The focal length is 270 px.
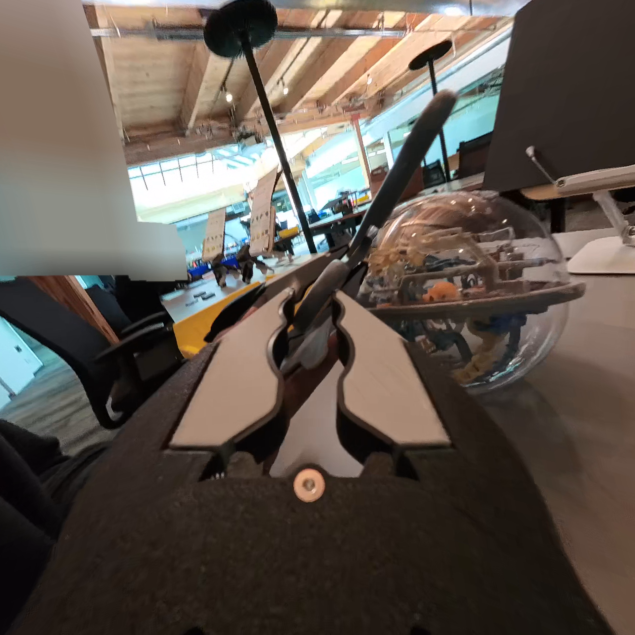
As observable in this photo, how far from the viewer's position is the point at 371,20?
4.01m

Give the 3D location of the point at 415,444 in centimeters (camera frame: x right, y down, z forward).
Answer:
(2.4, 3.0, 6.4)

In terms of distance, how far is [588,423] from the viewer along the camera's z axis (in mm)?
213

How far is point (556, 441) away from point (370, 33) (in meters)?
5.66

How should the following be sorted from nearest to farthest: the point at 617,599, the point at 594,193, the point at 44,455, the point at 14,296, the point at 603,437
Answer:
the point at 617,599 → the point at 603,437 → the point at 44,455 → the point at 594,193 → the point at 14,296

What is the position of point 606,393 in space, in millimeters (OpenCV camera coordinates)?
(249, 66, 230)

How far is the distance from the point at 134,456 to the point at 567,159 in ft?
1.90

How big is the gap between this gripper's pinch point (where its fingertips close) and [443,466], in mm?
108

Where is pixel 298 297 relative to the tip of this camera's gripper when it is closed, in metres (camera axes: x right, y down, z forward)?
(-0.013, 0.001, 0.032)

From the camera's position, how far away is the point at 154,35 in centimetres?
274.4

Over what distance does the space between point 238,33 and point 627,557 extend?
2141 mm

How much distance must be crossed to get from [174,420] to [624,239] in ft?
2.20

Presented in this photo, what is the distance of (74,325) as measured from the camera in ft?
3.77

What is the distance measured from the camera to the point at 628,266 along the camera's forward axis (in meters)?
0.38

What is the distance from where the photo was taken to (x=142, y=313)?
2137mm

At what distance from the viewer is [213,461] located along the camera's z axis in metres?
0.06

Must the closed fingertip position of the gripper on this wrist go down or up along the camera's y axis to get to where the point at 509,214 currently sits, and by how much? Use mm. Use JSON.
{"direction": "up", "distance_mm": 63}

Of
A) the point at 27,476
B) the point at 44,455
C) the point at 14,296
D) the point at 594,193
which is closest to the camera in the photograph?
the point at 27,476

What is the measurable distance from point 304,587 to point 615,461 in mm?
261

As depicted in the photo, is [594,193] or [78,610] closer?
[78,610]

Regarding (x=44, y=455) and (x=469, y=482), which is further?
(x=44, y=455)

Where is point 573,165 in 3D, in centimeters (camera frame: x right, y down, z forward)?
(36.4, -21.6, 37.9)

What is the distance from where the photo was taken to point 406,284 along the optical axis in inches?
7.84

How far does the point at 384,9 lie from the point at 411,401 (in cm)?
427.5

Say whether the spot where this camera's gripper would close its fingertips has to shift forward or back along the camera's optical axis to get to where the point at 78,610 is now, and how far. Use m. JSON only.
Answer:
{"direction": "back", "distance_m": 0.114}

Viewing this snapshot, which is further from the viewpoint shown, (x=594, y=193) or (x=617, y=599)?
(x=594, y=193)

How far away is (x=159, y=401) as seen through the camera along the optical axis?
0.242ft
